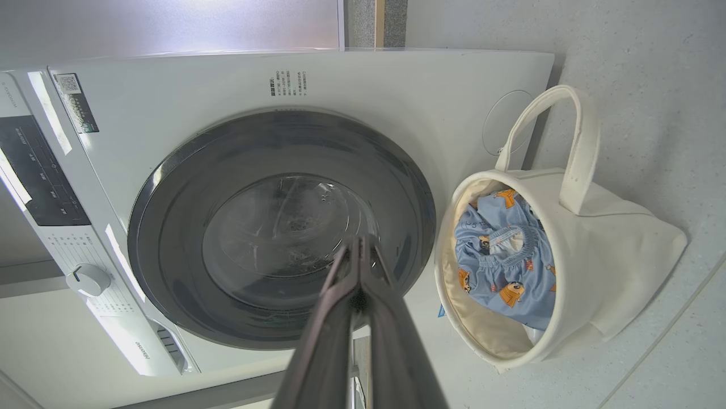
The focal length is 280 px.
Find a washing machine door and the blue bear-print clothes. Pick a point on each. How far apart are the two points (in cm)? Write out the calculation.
Washing machine door: pixel (187, 227), depth ~ 41.8 cm
Blue bear-print clothes: pixel (505, 256), depth ~ 39.3 cm
Gap in the image plane ~ 46.7 cm
Depth gap = 41.8 - 39.3 = 2.5 cm
Distance = sqrt(gap in the image plane**2 + depth gap**2) = sqrt(46.7**2 + 2.5**2) = 46.8 cm
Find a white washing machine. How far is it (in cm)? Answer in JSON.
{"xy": [340, 85], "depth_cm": 38.9}
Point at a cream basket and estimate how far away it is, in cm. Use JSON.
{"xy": [612, 245], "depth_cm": 30.4}
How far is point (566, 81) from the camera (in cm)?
46.1
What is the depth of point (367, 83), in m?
0.396
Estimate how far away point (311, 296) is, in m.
0.590
